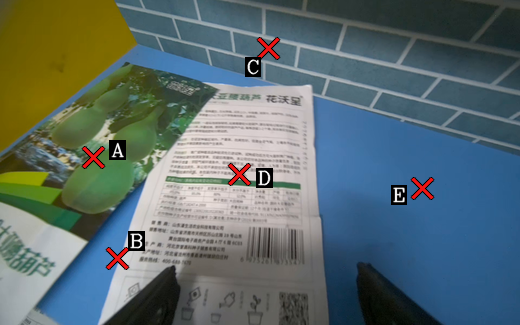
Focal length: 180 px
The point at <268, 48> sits 32.7 cm from the camera.
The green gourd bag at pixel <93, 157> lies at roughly 12.9 cm from the camera.
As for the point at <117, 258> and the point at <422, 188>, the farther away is the point at <422, 188>.
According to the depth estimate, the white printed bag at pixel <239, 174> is 12.6 cm from the camera.
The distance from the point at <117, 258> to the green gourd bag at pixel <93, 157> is 7.3 cm.
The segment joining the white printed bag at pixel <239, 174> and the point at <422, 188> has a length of 12.6 cm.
